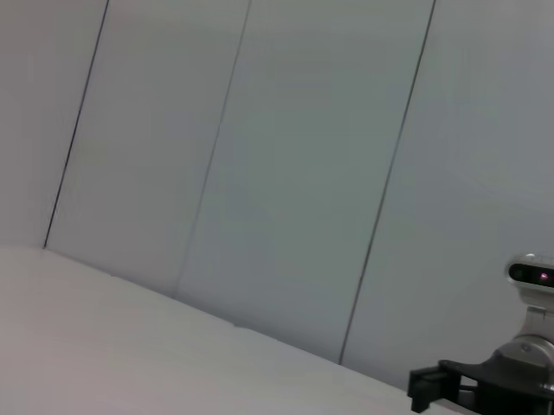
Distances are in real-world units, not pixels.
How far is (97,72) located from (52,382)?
89.6 centimetres

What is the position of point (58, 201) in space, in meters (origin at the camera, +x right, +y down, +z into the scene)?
(-0.510, -0.023, 1.278)

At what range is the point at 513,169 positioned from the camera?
0.855 meters

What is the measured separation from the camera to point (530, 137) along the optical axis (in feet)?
2.787

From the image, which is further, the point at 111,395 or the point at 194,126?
the point at 194,126

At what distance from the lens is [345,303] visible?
0.951 metres

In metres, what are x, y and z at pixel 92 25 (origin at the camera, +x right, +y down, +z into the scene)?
(-0.413, -0.431, 1.232)

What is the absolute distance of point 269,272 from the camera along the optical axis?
40.43 inches

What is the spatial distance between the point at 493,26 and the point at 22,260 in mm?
988

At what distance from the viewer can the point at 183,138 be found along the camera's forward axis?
114.9 cm

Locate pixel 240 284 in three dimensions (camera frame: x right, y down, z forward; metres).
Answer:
(-0.061, 0.146, 1.052)

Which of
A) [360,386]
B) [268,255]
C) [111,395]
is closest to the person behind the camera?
[111,395]

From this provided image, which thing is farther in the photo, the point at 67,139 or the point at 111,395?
the point at 67,139

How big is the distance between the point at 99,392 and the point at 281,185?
1.892 ft

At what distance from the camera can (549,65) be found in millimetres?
849

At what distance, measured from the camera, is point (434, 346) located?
876 mm

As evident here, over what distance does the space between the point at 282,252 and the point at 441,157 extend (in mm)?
339

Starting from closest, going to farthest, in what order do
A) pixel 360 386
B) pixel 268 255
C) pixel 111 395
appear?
1. pixel 111 395
2. pixel 360 386
3. pixel 268 255

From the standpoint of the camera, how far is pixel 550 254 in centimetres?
81.4

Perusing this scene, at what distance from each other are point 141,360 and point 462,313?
51.3cm

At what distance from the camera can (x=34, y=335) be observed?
666mm

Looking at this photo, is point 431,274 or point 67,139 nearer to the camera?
point 431,274

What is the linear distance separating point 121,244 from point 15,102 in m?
0.375
